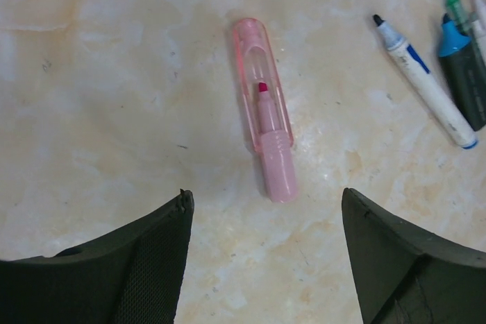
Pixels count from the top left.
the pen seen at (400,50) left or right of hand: Right.
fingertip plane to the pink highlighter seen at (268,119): 6.6 cm.
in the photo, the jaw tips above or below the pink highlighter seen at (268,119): Below.
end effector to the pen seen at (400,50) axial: 11.2 cm.
